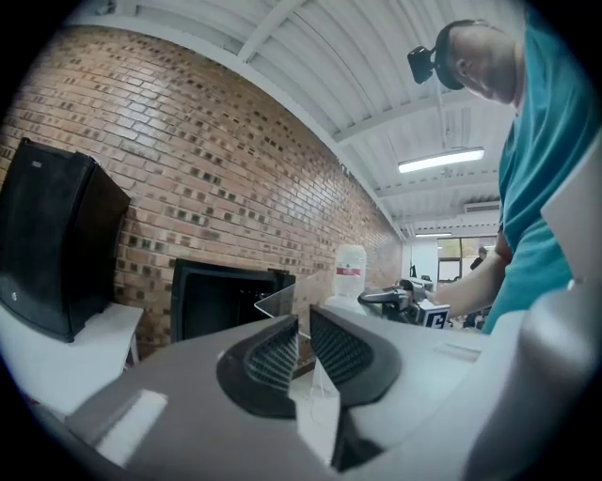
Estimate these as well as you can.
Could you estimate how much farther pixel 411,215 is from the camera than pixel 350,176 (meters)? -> 1.66
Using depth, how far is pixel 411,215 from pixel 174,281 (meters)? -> 4.73
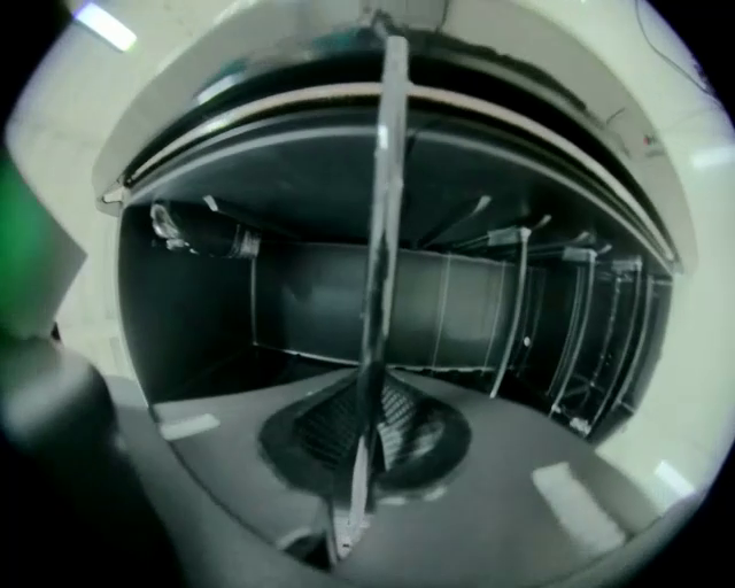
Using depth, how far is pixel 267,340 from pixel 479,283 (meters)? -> 0.54
